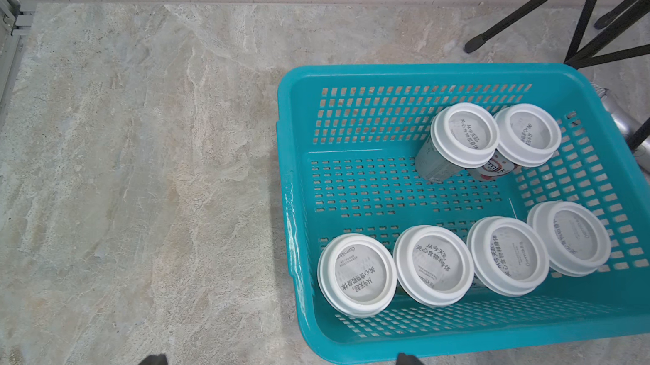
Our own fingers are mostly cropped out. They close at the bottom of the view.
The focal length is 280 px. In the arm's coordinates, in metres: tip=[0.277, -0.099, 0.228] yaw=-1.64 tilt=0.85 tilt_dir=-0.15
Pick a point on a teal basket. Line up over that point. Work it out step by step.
Teal basket: at (356, 112)
Where the gripper would land: (266, 336)
Offset right in the picture ≈ 0.100 m
Offset up in the picture ≈ 0.226 m
Picture right, in the arm's axes = (cos(yaw), sin(yaw)) = (cos(-1.64), sin(-1.64)) = (-0.069, -0.998)
Picture up, in the arm's axes = (-sin(yaw), cos(yaw)) = (0.998, -0.069)
Move = offset right · picture right + offset up · picture up = 0.100 · (-0.069, -0.998) + 0.226 · (0.998, -0.069) = (0.219, -0.115) m
Goal = tip + move = (0.277, -0.099) + (0.219, -0.115) = (0.496, -0.214) m
Length of the move = √(0.219² + (-0.115)²) = 0.247 m
Lined up before the move (within 0.02 m)? 0.247 ≥ 0.02, so no
